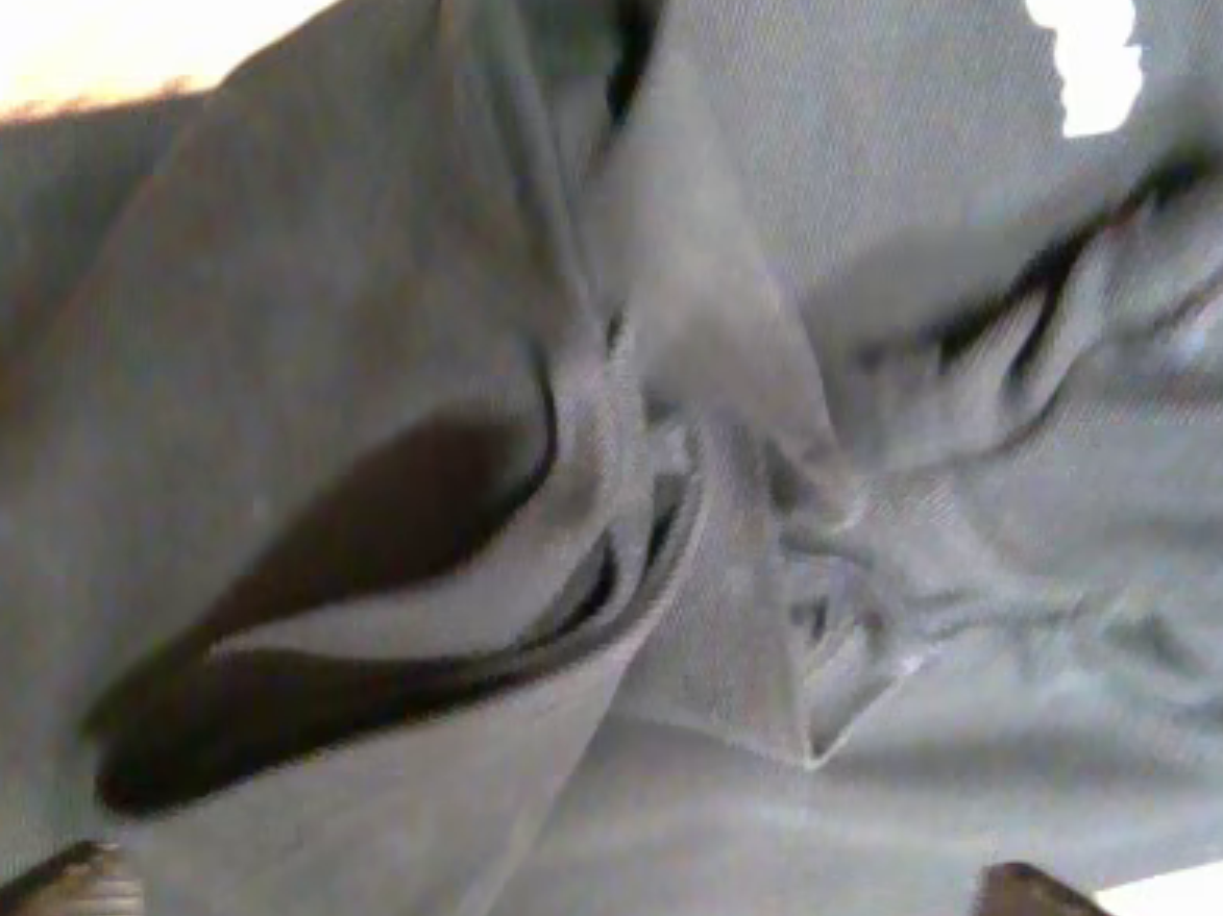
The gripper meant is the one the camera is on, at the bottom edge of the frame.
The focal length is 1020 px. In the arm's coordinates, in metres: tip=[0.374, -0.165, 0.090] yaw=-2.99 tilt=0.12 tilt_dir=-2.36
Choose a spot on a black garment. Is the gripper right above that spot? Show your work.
Black garment: pixel (577, 479)
Going straight down, the gripper lands at: (510, 595)
Error right in the picture ≈ 0.010 m
Error up in the picture ≈ 0.018 m
Picture right, in the arm's axes = (cos(yaw), sin(yaw)) = (cos(-2.99), sin(-2.99)) = (-0.989, -0.151)
Picture up, in the arm's axes = (-sin(yaw), cos(yaw)) = (0.151, -0.989)
Move = error right × picture right + error up × picture up = 0.010 × (-0.989, -0.151) + 0.018 × (0.151, -0.989) = (-0.007, -0.019) m
Goal = tip + move = (0.374, -0.165) + (-0.007, -0.019) = (0.367, -0.184) m
Distance to move = √((-0.007)² + (-0.019)²) = 0.02025 m
Lined up (within 0.02 m)? 0.02025 ≥ 0.02, so no
